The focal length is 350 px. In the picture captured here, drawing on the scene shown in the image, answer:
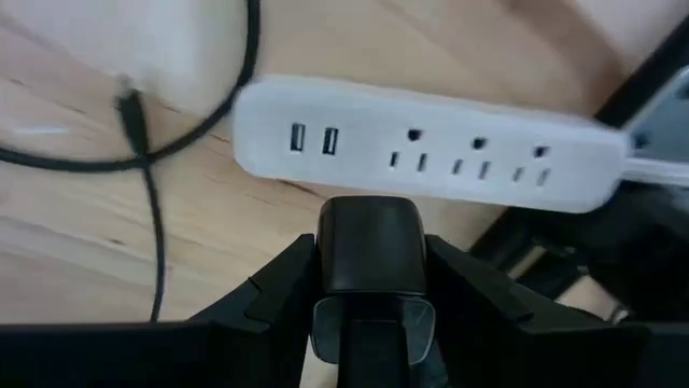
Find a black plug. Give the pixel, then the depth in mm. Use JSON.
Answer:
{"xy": [366, 243], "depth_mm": 91}

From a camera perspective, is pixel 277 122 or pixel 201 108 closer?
pixel 277 122

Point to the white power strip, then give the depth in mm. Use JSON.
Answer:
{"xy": [432, 151], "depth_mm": 153}

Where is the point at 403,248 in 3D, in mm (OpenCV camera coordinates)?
(15, 15, 90)

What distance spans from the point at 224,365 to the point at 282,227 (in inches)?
6.75

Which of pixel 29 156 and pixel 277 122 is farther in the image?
pixel 29 156

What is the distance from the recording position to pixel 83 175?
178 millimetres

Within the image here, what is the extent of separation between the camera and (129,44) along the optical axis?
0.150m

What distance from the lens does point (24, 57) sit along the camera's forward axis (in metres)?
0.148

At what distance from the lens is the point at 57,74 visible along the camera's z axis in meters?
0.152

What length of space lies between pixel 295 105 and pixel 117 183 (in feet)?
0.367

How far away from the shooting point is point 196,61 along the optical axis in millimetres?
157

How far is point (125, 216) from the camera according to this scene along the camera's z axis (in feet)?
0.632

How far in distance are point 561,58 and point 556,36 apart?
0.041 ft

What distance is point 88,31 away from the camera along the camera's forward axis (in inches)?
5.73

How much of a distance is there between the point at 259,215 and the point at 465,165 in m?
0.116

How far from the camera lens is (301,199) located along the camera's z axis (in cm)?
20.2

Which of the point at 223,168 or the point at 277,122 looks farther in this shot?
the point at 223,168

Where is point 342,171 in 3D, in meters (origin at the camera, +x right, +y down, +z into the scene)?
(0.000, -0.008, 0.156)
